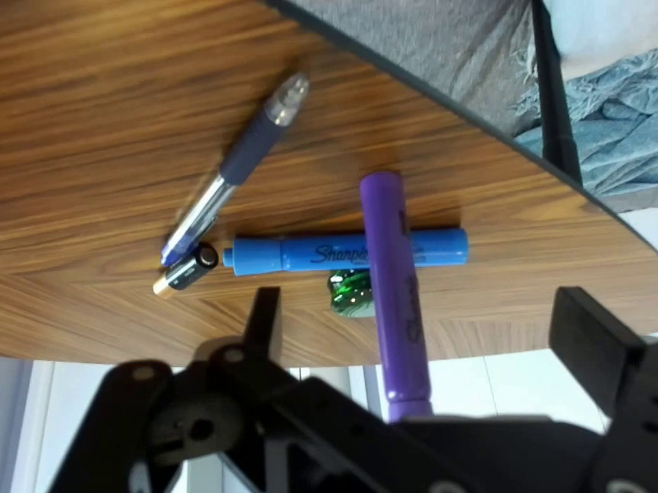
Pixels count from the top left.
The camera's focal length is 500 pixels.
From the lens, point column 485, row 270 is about 31.6 cm away.
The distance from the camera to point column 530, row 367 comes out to 201.3 cm.
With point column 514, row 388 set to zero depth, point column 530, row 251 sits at -168.8 cm.
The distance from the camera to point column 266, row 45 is 15.3 cm.
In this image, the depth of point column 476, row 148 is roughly 20.5 cm.
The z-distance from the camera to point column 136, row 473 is 8.1 cm.
